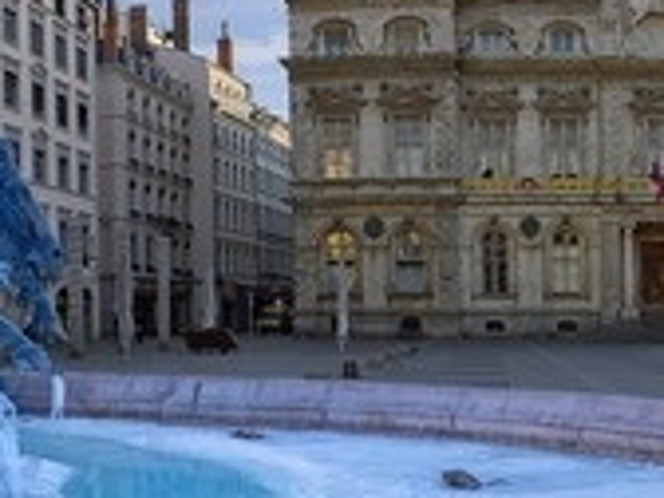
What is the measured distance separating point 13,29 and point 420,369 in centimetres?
3002

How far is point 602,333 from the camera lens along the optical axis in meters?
62.9

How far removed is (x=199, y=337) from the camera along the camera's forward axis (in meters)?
46.6

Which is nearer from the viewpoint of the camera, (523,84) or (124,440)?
(124,440)

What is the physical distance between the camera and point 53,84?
6248 cm

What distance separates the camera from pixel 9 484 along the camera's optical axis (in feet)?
47.8

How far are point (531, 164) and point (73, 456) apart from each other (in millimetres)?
49709

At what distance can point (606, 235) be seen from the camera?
65896 mm

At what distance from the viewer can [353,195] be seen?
64410mm

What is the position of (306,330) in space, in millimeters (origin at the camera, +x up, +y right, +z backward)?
(-3633, -1261, -63239)

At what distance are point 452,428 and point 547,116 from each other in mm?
46997

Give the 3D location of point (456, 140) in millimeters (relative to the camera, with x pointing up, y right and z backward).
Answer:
(4906, 5389, -65221)

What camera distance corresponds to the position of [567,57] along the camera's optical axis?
217ft

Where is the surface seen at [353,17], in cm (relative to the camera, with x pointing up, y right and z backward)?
(1053, 82, -6488)

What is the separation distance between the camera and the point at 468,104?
65.8 metres

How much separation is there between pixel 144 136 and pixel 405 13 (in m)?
16.7

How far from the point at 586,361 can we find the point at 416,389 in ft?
66.1

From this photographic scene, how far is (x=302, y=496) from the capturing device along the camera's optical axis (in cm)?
1515

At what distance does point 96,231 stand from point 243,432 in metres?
47.2
